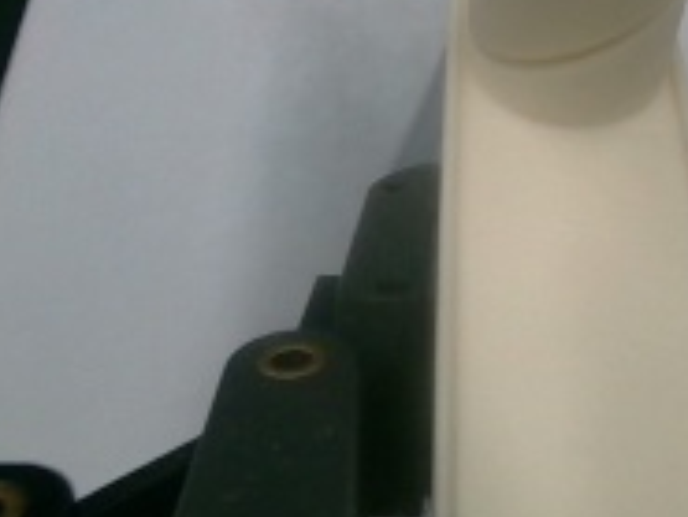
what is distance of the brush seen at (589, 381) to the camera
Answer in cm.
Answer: 7.3
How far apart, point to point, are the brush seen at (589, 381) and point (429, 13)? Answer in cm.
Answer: 16.1
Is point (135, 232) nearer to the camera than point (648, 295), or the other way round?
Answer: point (648, 295)
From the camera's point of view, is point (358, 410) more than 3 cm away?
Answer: Yep
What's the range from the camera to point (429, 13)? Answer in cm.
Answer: 21.5
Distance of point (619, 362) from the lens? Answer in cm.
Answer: 7.4
